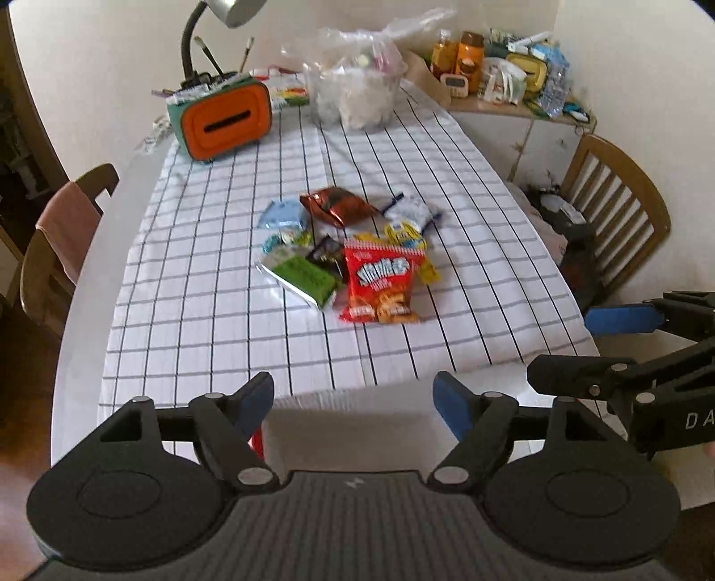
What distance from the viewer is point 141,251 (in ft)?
1.527

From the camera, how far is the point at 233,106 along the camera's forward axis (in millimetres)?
536

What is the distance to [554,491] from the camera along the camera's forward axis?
49 millimetres

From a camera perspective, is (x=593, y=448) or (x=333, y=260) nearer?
(x=593, y=448)

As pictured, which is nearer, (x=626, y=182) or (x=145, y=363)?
(x=145, y=363)

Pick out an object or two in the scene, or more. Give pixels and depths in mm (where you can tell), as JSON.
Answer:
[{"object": "green packet", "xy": [304, 277], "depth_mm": 419}, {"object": "brown bag", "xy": [335, 206], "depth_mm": 447}, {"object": "plastic bag", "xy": [352, 85], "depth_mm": 579}, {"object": "white box", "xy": [349, 429], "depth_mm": 325}, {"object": "lamp", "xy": [235, 10]}, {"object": "orange case", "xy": [223, 119], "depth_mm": 543}]

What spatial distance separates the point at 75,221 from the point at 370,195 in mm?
664

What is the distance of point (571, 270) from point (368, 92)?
0.759m

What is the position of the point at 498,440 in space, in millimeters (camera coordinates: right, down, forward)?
(35, 35, 71)

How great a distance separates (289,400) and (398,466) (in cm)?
14.9

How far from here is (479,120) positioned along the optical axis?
77.2 centimetres

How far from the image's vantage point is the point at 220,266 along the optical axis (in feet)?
1.490

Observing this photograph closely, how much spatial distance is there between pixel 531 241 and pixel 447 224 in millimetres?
150

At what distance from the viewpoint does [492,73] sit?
70.9 centimetres

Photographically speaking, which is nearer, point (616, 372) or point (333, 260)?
point (616, 372)

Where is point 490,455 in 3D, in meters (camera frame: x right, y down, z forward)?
(0.031, 0.036, 0.065)

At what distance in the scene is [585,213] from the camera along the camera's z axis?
3.075 feet

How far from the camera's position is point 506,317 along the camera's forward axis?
417 mm
